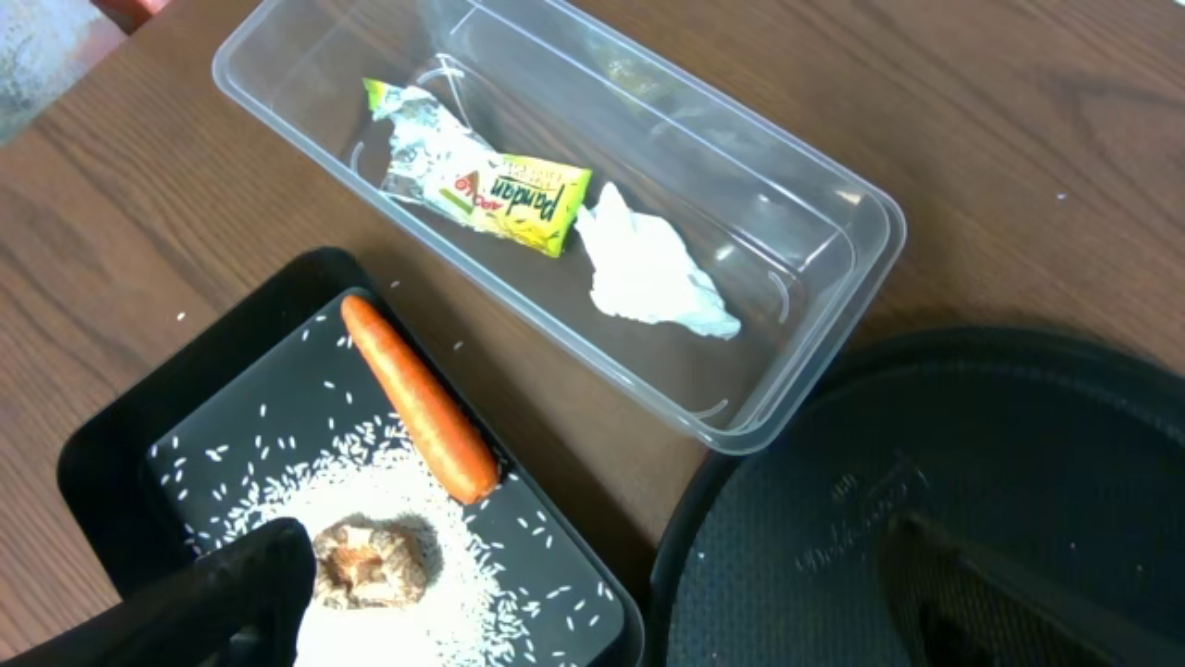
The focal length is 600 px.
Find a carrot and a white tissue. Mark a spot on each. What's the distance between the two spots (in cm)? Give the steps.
Carrot: at (447, 438), depth ≈ 30.7 cm
White tissue: at (652, 288), depth ≈ 31.2 cm
Difference across the image ≈ 13.0 cm
Depth difference = 31.2 − 30.7 = 0.5 cm
Distance = √(difference across the image² + depth difference²) = √(13.0² + 0.5²) = 13.0 cm
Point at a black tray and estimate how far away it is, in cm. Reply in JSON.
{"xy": [265, 354], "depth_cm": 34.7}
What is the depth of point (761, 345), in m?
0.333
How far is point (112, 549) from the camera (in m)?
0.301
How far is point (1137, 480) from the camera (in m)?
0.299
